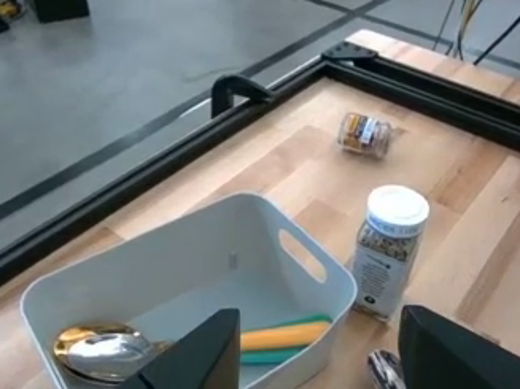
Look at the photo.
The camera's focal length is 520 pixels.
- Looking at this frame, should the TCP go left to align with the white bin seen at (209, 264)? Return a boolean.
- True
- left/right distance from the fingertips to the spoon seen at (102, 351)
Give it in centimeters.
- About 13.1 centimeters to the left, I think.
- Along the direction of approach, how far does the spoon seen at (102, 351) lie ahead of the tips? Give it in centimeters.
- Something like 21.3 centimeters.
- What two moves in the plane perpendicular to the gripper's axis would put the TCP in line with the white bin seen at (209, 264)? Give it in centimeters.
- Shift 6.7 centimeters to the left and 11.4 centimeters down.
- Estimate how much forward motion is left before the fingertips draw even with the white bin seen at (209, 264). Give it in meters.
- 0.305 meters.
